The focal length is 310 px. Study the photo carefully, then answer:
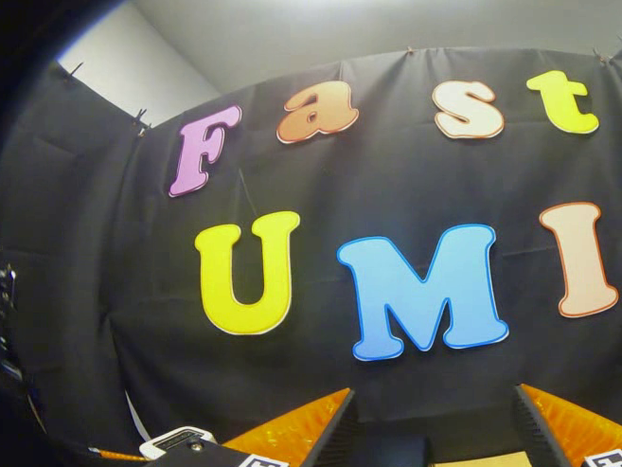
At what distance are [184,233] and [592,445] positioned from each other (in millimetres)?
920

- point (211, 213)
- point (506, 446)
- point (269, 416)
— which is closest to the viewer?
point (506, 446)

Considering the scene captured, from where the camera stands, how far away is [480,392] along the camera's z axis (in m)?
0.484

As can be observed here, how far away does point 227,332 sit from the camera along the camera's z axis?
71.4 centimetres

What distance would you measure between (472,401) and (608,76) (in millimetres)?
1250

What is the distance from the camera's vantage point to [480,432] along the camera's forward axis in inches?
17.88

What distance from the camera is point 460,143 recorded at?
650 mm

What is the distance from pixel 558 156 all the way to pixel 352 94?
59.0 cm

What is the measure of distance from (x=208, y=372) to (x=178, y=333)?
13.9 cm

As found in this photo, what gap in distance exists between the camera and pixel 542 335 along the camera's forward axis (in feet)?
1.512

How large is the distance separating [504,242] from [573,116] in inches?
19.83

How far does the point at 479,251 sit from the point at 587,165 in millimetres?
409

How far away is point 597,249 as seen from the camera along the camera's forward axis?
449 millimetres

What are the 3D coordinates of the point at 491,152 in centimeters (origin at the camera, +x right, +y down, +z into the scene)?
(41.3, -23.8, 61.7)

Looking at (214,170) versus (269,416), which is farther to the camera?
(214,170)

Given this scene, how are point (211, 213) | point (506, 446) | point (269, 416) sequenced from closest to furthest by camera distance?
1. point (506, 446)
2. point (269, 416)
3. point (211, 213)

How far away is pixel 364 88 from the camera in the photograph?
0.788 metres

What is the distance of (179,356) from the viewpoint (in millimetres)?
712

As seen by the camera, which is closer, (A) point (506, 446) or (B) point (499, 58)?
(A) point (506, 446)

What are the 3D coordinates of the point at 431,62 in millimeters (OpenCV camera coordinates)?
(309, -637, 781)

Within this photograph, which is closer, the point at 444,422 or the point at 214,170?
the point at 444,422

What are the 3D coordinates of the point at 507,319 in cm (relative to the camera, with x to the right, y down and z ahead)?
(39.5, 20.2, 50.5)

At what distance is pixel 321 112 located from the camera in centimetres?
78.8
